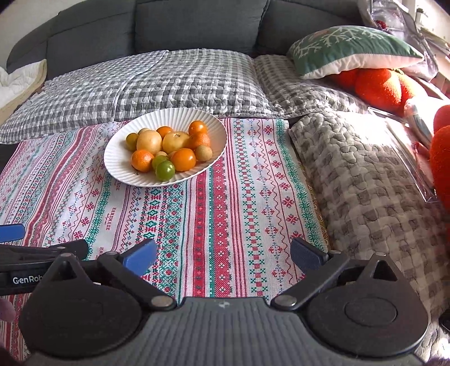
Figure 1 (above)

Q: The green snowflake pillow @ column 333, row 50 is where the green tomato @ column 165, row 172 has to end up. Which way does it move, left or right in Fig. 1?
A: Right
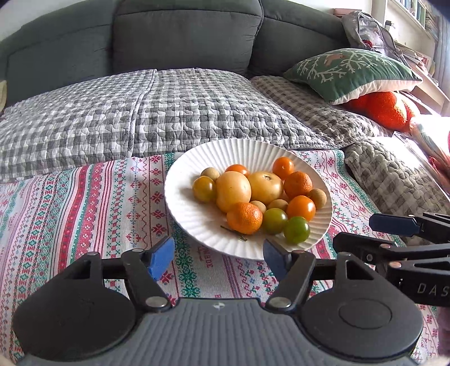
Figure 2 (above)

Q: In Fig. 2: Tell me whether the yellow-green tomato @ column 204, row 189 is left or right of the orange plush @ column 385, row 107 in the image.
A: Left
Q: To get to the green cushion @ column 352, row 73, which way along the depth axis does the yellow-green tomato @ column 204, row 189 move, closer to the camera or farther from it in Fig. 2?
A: Farther
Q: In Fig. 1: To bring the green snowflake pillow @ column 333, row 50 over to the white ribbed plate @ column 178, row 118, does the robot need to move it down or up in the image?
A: Down
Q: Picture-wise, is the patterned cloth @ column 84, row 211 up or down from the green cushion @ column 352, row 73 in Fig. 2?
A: Down
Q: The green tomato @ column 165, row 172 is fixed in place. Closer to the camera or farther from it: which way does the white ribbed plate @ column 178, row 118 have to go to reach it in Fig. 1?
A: Closer
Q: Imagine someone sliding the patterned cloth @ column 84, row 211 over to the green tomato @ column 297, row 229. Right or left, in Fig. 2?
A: Right
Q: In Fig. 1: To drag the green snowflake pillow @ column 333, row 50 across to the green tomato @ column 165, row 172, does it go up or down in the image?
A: Down
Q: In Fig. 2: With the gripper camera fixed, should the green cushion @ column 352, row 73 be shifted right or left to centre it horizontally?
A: Left
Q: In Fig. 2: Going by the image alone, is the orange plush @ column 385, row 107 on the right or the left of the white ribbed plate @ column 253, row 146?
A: Right
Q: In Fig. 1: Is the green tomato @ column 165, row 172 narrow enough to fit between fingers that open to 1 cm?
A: No
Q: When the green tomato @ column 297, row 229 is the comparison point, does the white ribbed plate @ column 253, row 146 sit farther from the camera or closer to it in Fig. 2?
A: Farther
